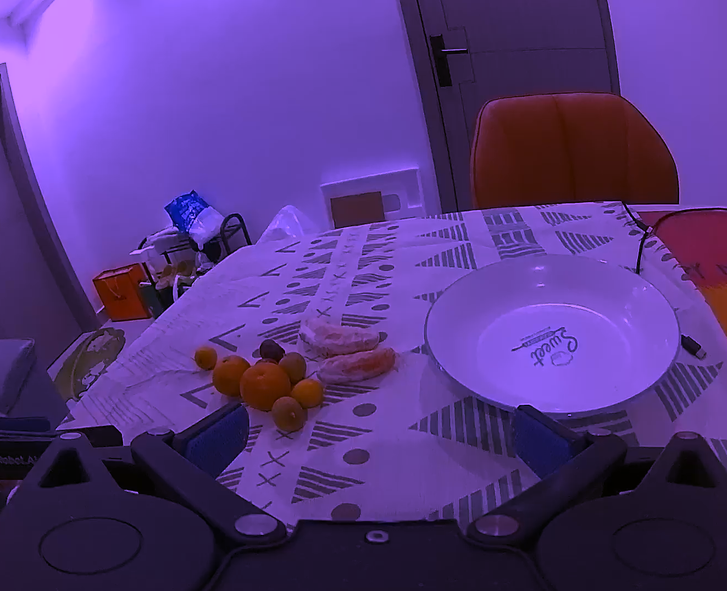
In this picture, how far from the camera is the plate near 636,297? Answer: 1.0 ft.
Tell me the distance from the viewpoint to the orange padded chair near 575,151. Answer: 2.5 ft.
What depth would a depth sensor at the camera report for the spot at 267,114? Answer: 5.8 ft.
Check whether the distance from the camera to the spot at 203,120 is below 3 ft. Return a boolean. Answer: False
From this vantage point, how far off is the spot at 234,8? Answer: 4.9 ft.
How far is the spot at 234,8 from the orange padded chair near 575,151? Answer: 5.4 ft.
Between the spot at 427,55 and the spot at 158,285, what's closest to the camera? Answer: The spot at 427,55.
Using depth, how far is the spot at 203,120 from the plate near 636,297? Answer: 6.7 ft.
